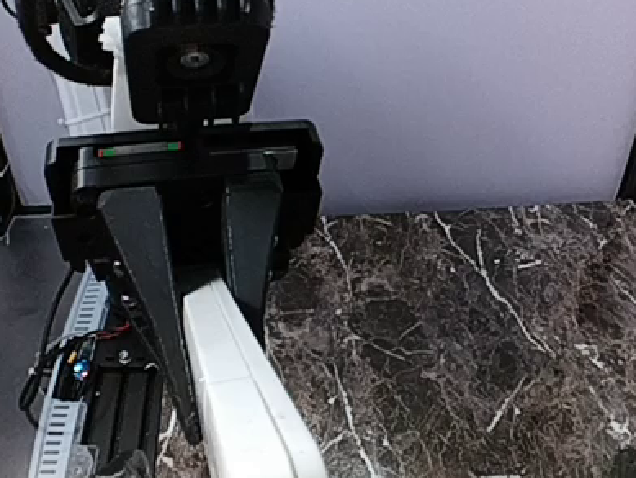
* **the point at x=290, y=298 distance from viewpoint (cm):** 66
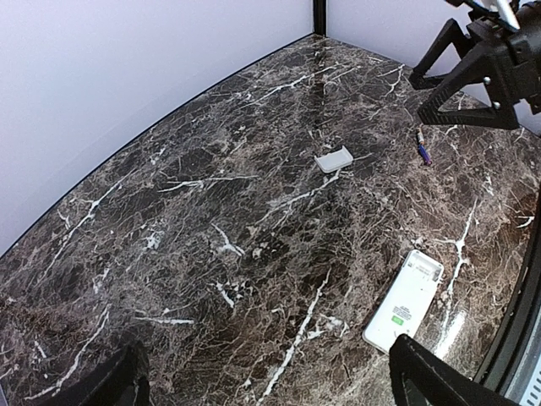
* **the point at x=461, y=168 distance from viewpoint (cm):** 42
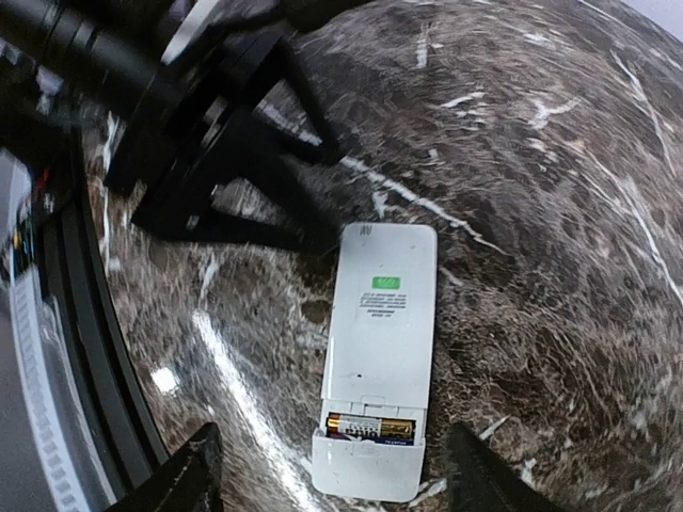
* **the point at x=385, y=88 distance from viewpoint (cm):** 28
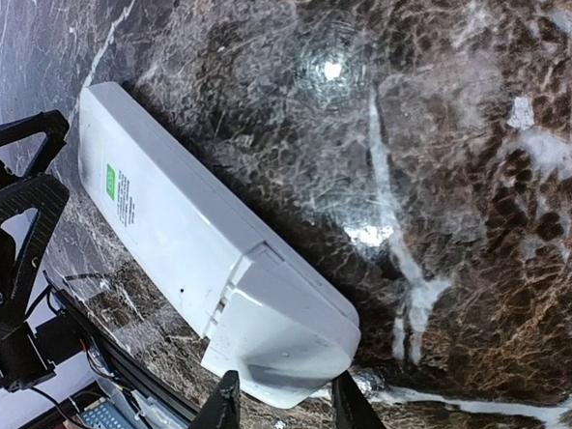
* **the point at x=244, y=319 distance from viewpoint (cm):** 8
